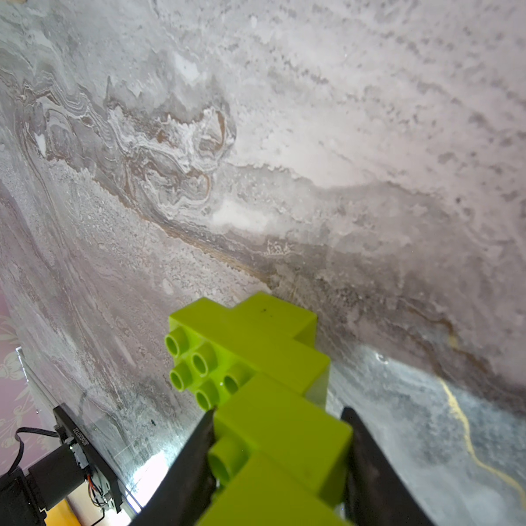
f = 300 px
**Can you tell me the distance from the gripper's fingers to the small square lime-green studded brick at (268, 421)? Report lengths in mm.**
About 21 millimeters.

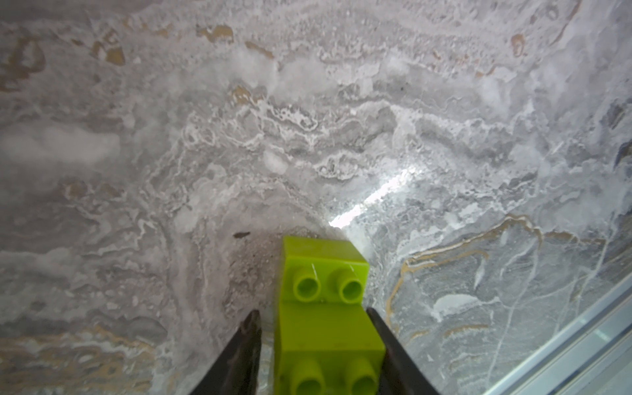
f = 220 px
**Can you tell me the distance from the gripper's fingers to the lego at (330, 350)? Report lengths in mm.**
About 33 millimeters.

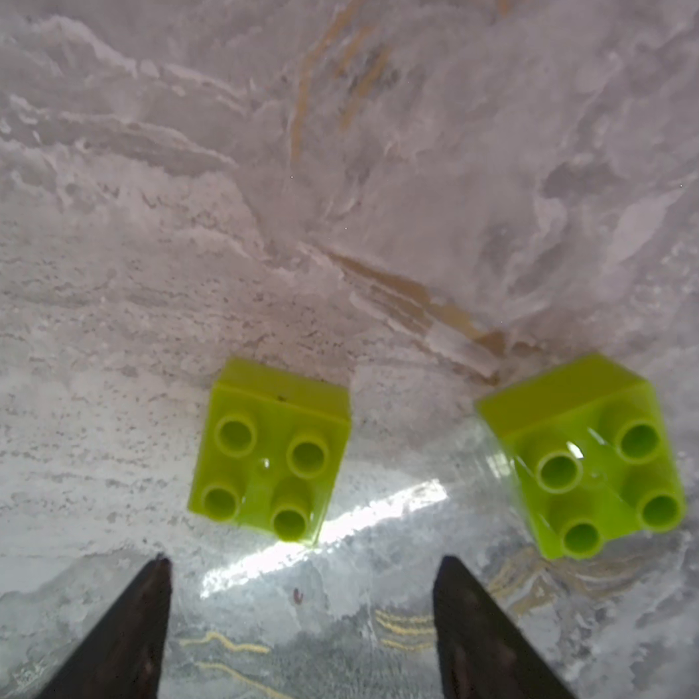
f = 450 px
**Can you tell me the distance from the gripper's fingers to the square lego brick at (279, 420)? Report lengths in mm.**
About 33 millimeters.

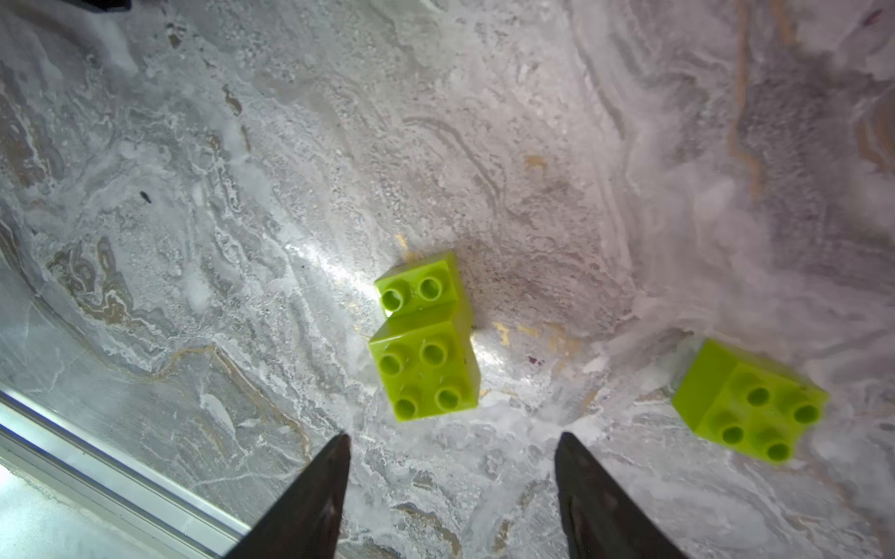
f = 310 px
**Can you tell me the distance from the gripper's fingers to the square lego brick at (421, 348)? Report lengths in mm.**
About 31 millimeters.

